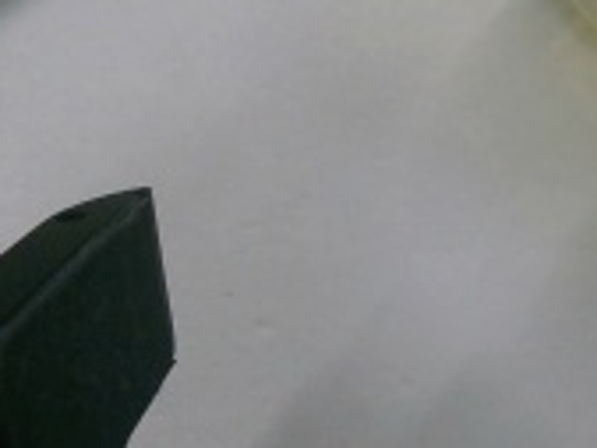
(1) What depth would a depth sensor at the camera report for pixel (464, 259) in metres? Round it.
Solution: 0.14
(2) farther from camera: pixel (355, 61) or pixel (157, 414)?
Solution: pixel (355, 61)
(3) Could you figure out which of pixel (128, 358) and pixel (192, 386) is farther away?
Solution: pixel (192, 386)
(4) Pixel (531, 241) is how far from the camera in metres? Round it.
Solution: 0.14
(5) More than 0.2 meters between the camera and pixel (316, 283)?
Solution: No
